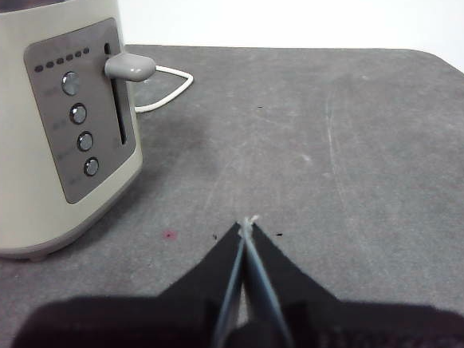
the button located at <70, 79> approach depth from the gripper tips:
11.3 cm
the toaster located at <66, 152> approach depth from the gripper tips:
10.5 cm
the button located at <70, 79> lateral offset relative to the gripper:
left by 11.2 cm
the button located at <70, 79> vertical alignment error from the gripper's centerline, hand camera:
up by 3.8 cm
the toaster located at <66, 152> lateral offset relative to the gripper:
left by 11.9 cm
